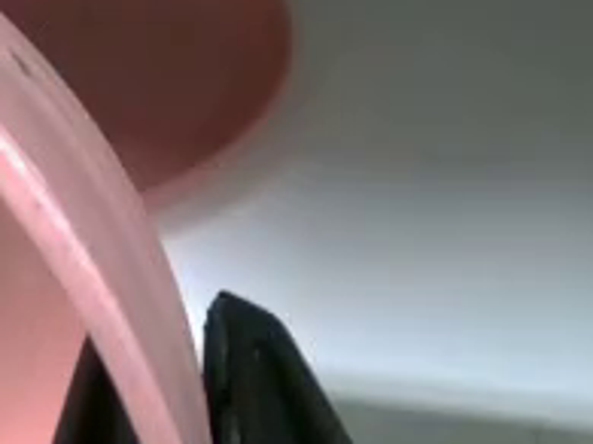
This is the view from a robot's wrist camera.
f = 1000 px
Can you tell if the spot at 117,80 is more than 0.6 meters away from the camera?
no

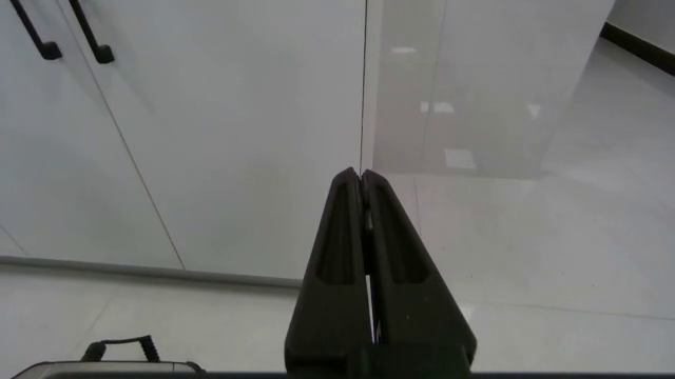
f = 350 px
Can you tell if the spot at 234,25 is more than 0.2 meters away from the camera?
yes

